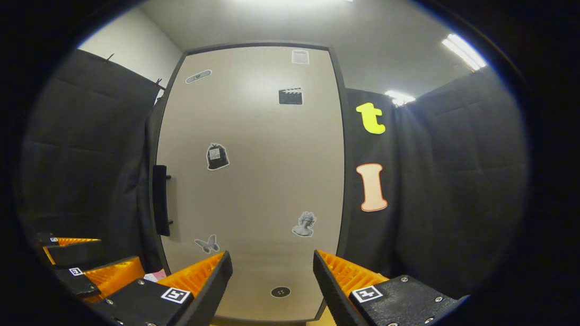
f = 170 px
Prompt: Can you tell how far the handle located at x=160, y=200 is from the camera? Measure in mm.
Response: roughly 234 mm

Prompt: How distant is the handle located at x=160, y=200 from the surface at x=322, y=129? Measure in mm.
Response: roughly 335 mm

Prompt: How far is the surface at x=374, y=227 from the surface at x=362, y=149? Measure in mm.
Response: roughly 584 mm

